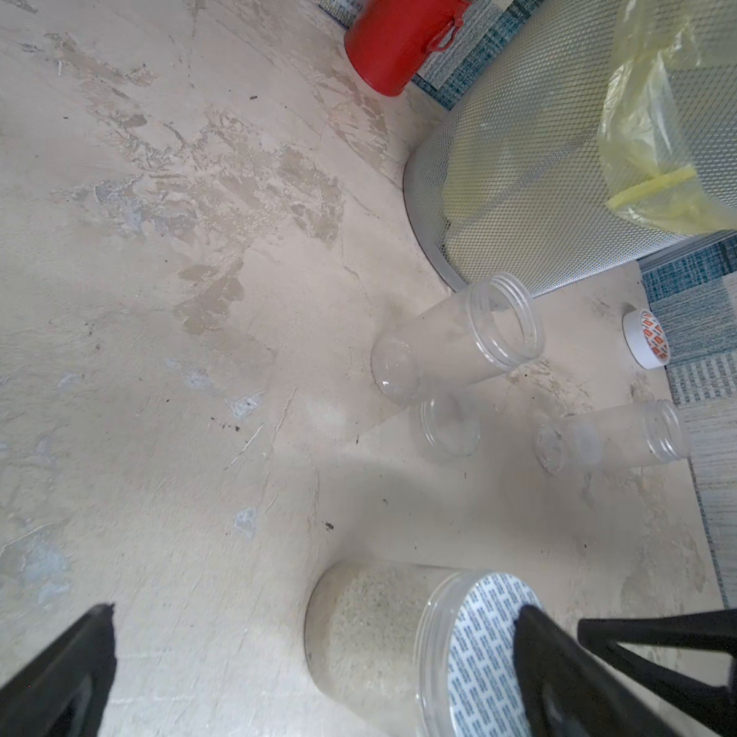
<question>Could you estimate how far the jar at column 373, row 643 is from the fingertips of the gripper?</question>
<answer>Approx. 14.8 centimetres.</answer>
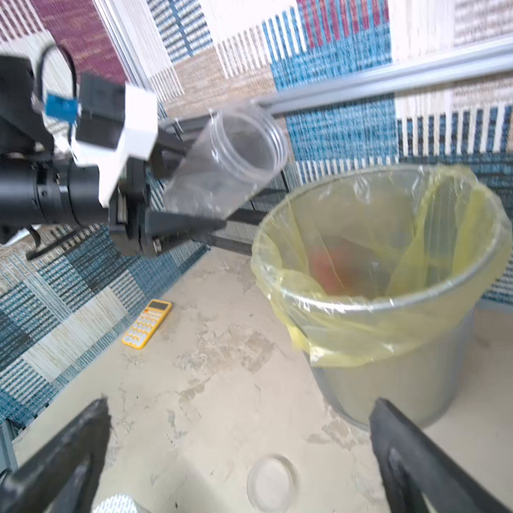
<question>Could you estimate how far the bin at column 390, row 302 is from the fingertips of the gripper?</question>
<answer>Approx. 19.5 centimetres.</answer>
